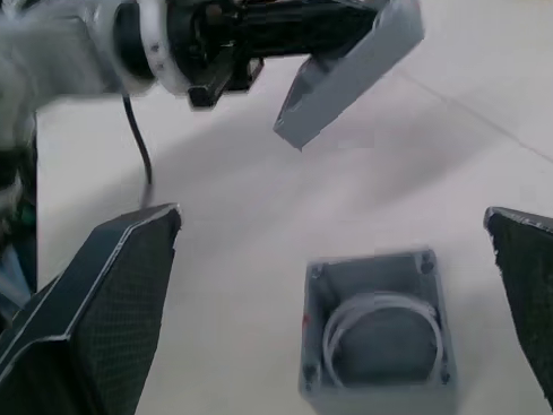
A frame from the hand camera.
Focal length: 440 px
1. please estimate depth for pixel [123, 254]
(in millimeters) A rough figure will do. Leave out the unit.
74
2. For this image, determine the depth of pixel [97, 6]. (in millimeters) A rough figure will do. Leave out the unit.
251
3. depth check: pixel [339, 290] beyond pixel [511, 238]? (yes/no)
yes
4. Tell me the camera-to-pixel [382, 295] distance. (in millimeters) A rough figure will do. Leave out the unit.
231
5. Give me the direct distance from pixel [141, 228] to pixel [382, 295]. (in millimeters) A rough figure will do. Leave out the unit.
175
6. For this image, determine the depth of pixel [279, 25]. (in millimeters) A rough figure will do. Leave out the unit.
232
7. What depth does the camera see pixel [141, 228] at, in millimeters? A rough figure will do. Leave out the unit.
82
